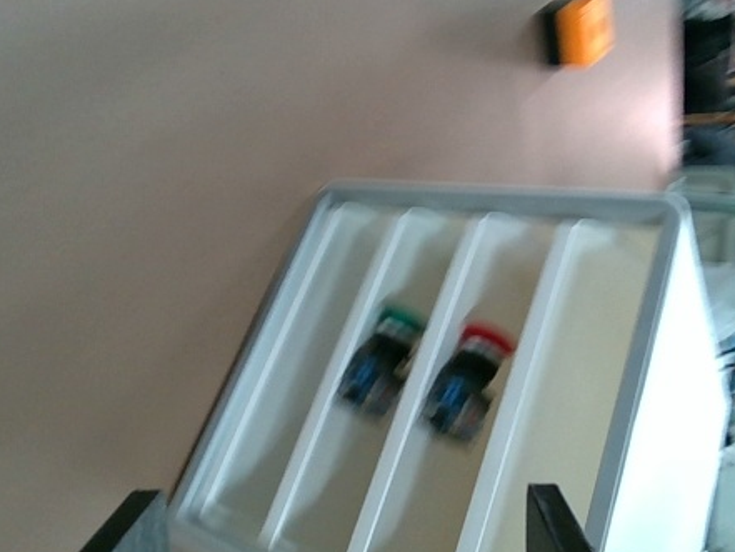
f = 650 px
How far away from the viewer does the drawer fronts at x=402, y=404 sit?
41.0 cm.
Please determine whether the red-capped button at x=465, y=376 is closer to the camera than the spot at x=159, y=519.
no
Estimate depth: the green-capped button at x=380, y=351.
Roughly 45.5 cm.
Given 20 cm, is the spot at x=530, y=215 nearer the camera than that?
no
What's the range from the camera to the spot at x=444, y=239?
Around 47.5 cm.
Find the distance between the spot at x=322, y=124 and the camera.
53.8 cm or so.
